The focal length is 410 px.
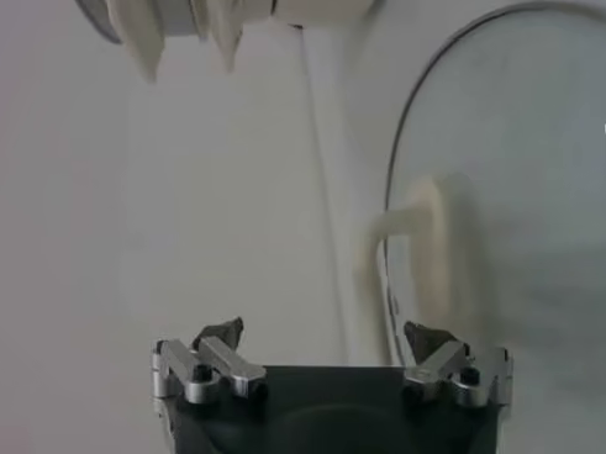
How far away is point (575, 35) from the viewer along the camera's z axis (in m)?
0.17

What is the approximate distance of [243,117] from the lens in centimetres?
61.3

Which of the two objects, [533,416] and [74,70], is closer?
[533,416]

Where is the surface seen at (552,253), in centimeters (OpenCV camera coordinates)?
(12.2, 1.3, 19.7)

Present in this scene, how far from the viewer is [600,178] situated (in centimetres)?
16.7

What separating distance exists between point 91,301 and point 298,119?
1.273 feet

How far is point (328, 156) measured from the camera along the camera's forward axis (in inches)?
23.04

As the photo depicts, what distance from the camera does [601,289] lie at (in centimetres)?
17.1

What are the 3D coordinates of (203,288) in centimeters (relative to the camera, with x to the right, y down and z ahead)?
(-13.7, 8.4, 55.8)

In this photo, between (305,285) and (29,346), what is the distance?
0.37 m

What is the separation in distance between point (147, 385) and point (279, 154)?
0.36 metres

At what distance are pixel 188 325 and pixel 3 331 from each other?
23.2cm

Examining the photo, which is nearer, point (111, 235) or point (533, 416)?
point (533, 416)

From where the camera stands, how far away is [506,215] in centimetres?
22.6

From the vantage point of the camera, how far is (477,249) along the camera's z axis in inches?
10.12

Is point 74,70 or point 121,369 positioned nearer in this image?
point 121,369

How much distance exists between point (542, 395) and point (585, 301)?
0.214 feet

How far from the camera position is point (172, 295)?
1.809 ft

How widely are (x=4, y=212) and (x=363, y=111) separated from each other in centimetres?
49.0

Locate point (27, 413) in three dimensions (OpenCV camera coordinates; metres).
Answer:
(-0.344, 0.233, 0.504)

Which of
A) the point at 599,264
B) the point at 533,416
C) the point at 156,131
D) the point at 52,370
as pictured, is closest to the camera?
the point at 599,264

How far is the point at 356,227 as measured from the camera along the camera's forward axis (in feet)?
1.64

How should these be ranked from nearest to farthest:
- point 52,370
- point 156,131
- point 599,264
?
point 599,264 < point 52,370 < point 156,131
